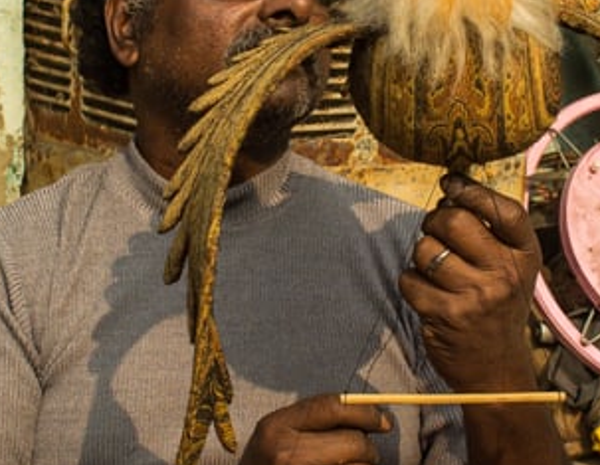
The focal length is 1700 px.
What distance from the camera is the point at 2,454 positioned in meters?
1.99

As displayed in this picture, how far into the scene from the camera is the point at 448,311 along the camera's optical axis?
5.65ft

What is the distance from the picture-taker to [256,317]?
2.07 metres

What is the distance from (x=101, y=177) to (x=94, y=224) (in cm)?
11

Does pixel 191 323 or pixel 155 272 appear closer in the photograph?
pixel 191 323

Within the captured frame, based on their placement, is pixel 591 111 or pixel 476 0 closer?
pixel 476 0

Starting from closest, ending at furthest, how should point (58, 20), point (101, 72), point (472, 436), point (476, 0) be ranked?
point (476, 0) < point (472, 436) < point (101, 72) < point (58, 20)

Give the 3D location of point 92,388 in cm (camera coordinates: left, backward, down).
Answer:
(25, -202, 18)

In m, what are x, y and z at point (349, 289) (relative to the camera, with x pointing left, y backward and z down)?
(-0.06, -2.12, 0.07)

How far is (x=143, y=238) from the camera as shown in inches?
83.3

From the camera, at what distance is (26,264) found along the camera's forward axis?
206 cm

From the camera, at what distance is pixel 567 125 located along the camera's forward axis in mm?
5755

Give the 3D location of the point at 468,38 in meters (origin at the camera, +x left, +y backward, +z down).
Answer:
(-0.17, -1.66, -0.19)

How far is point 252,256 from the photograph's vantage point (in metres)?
2.11

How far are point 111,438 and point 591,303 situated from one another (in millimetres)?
3462

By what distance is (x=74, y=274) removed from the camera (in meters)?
2.07

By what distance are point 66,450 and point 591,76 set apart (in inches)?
165

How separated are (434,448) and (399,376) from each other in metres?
0.12

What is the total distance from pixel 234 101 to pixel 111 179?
0.54 meters

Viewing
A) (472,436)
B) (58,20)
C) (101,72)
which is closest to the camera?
(472,436)

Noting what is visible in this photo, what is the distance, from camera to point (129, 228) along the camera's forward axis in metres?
2.13

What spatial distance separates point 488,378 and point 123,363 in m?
0.47

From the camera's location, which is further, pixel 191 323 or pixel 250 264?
pixel 250 264
